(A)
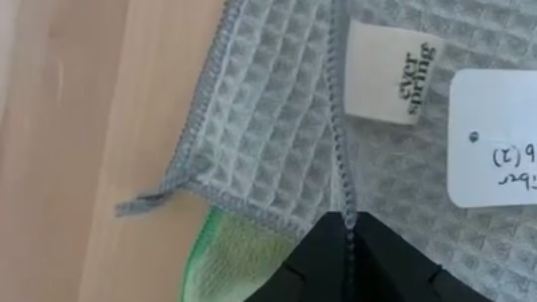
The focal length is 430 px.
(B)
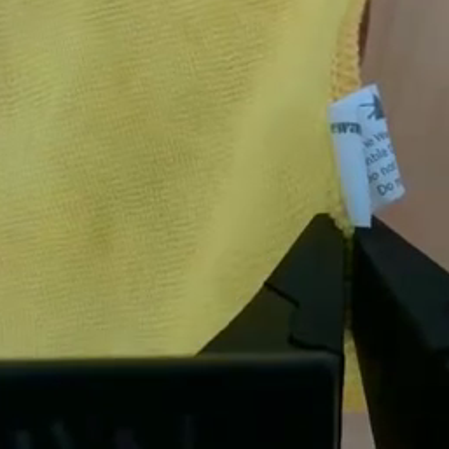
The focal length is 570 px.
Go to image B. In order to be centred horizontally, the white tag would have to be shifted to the left.
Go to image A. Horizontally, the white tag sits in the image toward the right.
